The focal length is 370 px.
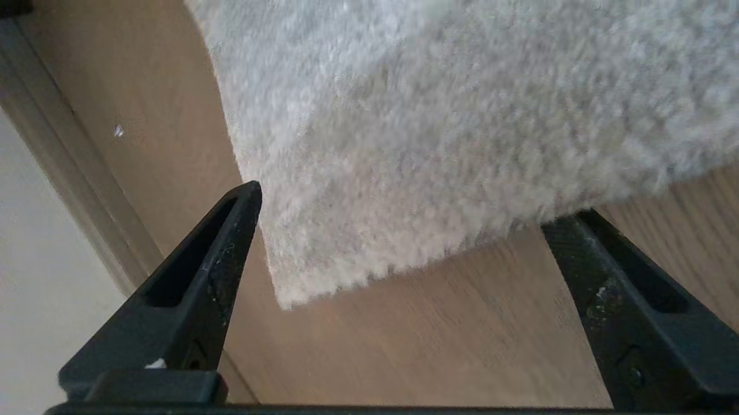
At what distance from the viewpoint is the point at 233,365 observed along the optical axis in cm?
59.3
